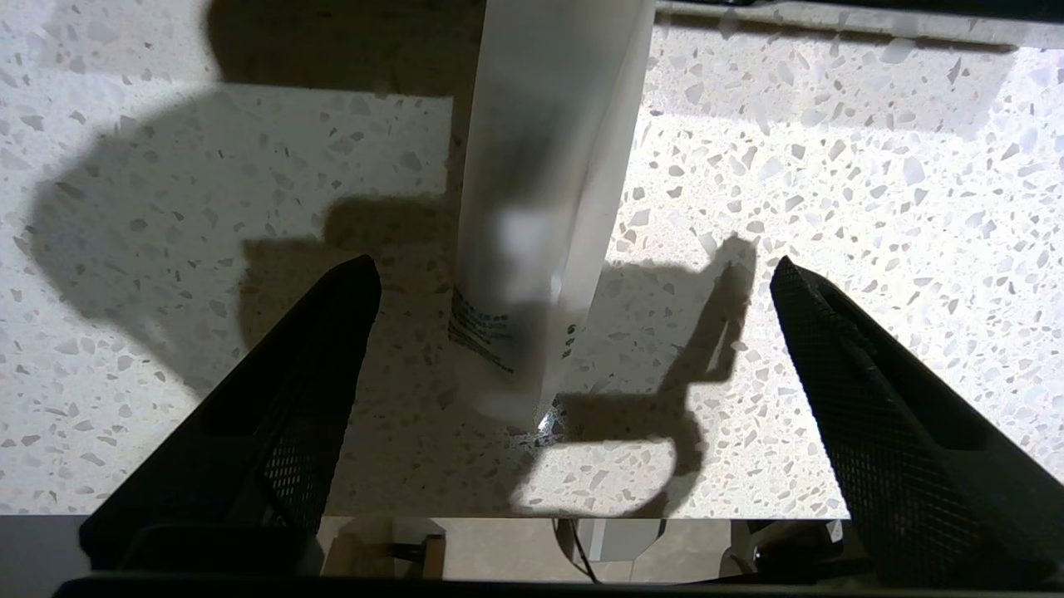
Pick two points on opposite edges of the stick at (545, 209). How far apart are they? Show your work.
Actual span: about 2.8 cm
Opposite edges: (462, 197), (615, 220)
Apparent span = sqrt((615 - 462)^2 + (220 - 197)^2) = 155 px
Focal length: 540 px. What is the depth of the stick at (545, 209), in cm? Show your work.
Distance = focal length * actual span / apparent span = 540 * 2.8 / 155 = 9.8 cm
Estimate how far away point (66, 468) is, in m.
0.151
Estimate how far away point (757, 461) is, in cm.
16.7
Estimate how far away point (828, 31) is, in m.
0.125
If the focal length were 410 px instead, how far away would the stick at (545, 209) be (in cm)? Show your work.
Distance = focal length * actual span / apparent span = 410 * 2.8 / 155 = 7.4 cm
